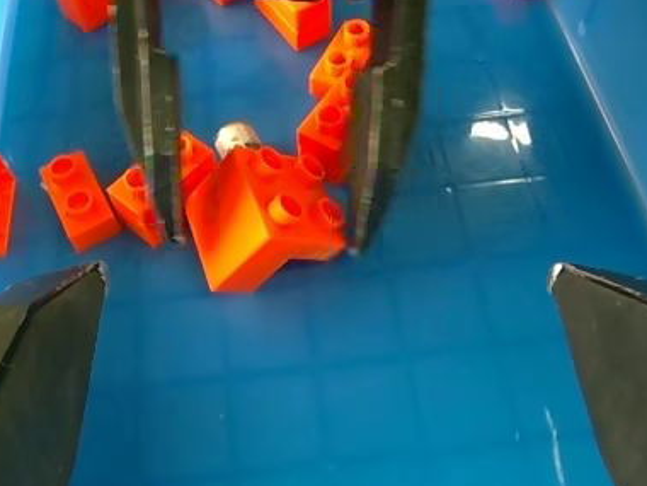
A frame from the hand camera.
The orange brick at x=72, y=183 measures 1.5 centimeters across.
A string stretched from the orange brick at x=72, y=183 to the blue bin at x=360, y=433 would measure 11.6 centimeters.
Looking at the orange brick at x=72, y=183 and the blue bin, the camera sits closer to the blue bin.
